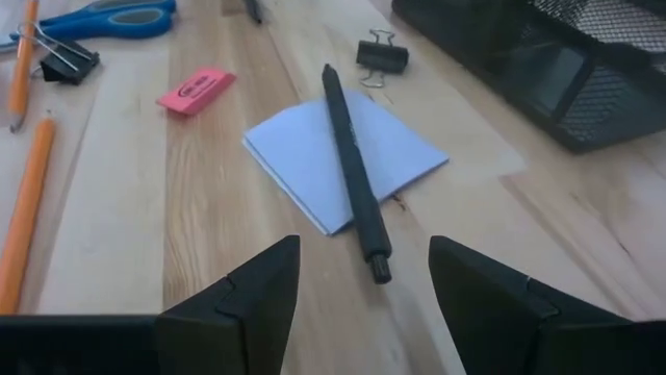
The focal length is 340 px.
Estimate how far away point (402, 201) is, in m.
0.15
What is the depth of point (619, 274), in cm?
13.3
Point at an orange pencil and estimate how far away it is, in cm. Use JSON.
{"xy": [22, 224], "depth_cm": 14.2}
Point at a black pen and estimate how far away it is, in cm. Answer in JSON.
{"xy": [368, 222], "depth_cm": 12.9}
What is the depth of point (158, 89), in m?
0.22
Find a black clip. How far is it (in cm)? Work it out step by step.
Pixel: (382, 57)
Opposite edges: (363, 40), (389, 73)
Span in pixels = √((389 - 363)² + (73 - 40)²) = 42 px
Actual span ≈ 2.7 cm
Distance from the camera = focal length · actual span / span in pixels = 340 · 2.7 / 42 = 21.9 cm
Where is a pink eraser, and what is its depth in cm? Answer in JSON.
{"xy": [185, 100], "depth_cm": 19.6}
